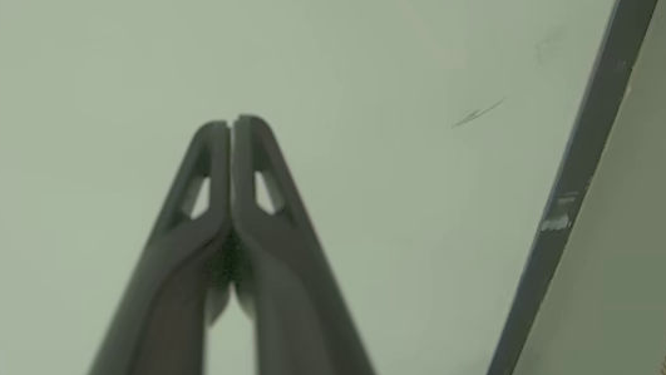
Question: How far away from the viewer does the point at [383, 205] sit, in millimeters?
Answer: 730 mm

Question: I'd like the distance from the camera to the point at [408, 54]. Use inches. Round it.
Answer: 26 in

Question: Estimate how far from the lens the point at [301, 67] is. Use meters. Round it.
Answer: 0.64 m

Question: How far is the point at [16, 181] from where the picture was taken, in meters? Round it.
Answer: 0.60 m

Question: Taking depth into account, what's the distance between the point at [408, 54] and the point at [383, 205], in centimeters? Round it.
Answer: 17 cm

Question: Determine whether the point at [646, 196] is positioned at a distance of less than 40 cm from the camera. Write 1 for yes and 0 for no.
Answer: 0

